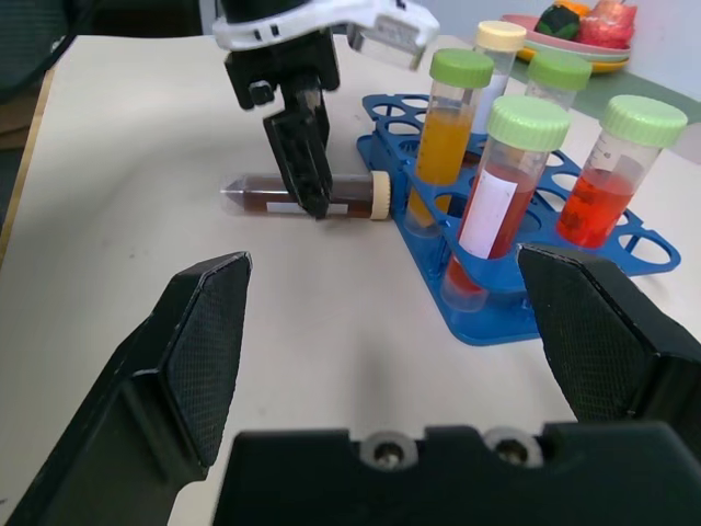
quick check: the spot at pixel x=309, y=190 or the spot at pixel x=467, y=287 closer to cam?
The spot at pixel x=467, y=287.
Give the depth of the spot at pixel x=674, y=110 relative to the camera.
20.1 cm.
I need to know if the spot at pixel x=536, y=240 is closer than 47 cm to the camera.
Yes.
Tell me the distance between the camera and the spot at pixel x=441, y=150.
26.0 cm.
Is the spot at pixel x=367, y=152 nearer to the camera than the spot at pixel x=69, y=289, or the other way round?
The spot at pixel x=69, y=289.
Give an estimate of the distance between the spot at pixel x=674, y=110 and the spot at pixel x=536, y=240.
8.6 cm.
